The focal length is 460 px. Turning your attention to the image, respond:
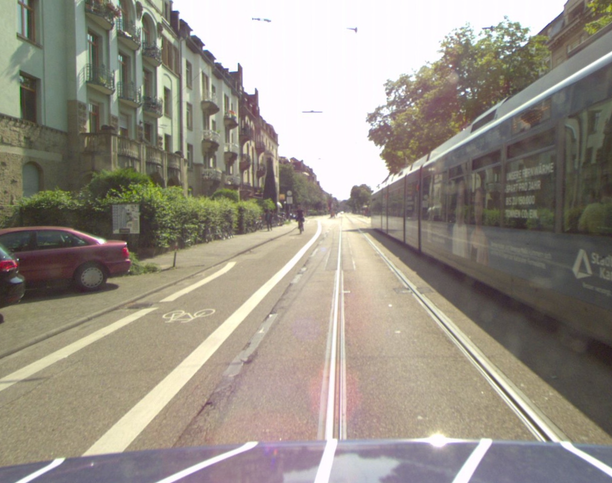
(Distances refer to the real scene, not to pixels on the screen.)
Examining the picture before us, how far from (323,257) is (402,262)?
122 inches

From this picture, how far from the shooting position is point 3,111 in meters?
17.6

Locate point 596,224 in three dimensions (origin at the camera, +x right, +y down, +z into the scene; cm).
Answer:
(334, -20, 502)

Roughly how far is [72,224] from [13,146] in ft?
14.5

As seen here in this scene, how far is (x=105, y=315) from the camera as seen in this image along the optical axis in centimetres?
829

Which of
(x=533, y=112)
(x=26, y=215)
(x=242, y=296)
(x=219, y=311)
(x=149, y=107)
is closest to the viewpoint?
(x=533, y=112)

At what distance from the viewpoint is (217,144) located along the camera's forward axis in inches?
1666

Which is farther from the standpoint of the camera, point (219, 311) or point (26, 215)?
point (26, 215)

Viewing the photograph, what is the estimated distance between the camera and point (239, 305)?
8633 mm

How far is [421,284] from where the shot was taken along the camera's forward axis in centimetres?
1019

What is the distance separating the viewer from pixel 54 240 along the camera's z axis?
10.6 metres

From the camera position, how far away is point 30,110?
1986 centimetres

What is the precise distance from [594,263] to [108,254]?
362 inches

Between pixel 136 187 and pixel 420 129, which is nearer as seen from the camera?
pixel 136 187

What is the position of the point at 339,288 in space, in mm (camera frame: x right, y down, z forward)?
(753, 1003, 9918)

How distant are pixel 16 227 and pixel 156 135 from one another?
1379 cm

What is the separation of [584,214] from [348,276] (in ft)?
25.4

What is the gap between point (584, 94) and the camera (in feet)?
13.7

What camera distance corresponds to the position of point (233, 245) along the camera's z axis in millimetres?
22115

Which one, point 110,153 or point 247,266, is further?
point 110,153

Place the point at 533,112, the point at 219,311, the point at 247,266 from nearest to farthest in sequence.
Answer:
the point at 533,112 < the point at 219,311 < the point at 247,266

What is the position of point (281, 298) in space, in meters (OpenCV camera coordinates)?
(-0.45, 1.11, 9.10)

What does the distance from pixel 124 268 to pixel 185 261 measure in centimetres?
570
